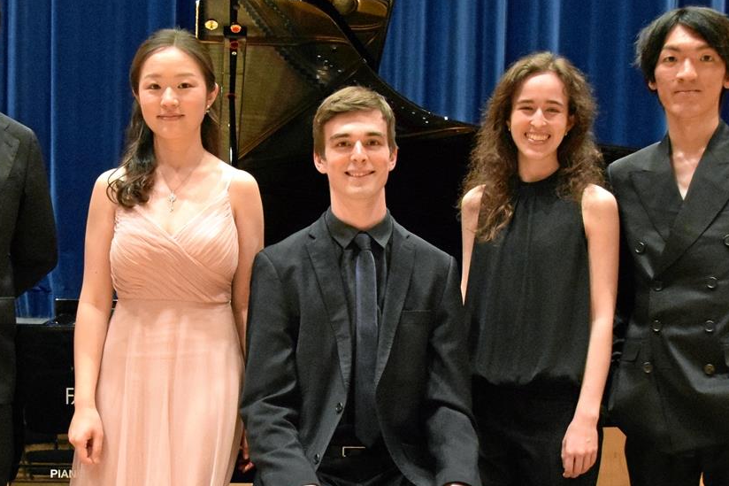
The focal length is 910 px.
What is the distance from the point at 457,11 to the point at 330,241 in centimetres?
313

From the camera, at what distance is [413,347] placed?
2.25 meters

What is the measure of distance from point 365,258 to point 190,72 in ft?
2.13

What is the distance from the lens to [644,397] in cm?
236

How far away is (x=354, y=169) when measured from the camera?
226 centimetres

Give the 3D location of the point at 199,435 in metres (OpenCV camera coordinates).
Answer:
(-0.41, 0.48, 2.26)

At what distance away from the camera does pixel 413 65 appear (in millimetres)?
5087

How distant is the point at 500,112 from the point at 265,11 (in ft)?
2.76

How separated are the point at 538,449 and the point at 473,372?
25cm

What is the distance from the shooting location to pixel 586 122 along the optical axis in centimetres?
247

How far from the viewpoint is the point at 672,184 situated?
2429mm

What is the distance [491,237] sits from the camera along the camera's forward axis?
95.4 inches

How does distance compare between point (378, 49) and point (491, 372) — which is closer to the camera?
point (491, 372)

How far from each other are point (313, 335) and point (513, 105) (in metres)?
0.84

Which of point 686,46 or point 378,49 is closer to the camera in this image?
point 686,46

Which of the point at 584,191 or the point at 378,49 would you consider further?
the point at 378,49

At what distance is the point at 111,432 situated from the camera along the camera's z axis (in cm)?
229

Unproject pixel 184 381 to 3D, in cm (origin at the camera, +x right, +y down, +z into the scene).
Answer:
(-46, 35, 229)

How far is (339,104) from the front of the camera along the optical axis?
2.31 m

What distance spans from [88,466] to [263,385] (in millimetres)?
528

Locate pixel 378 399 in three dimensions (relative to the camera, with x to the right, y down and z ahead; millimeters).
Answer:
(33, 378, 2199)
